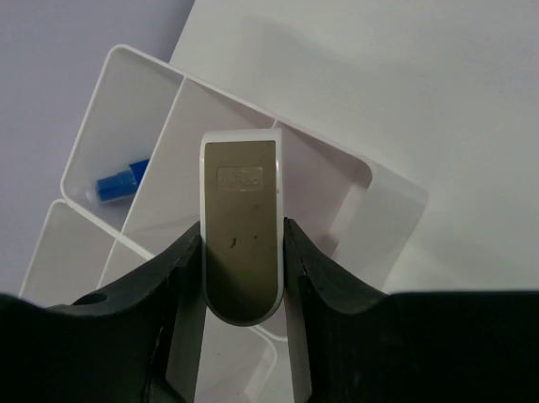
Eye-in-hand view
Query: Relative to the tan-grey block @ (241, 224), is the white compartment box @ (180, 95) up or down in the image?
Result: Up
Query: To end up at the tan-grey block @ (241, 224), does the white compartment box @ (180, 95) have to move farther from the camera or closer to it?
Result: Closer
Query: Which way in the frame, right or left, does the white compartment box @ (180, 95) need to be nudged to align with the gripper?
Result: Right
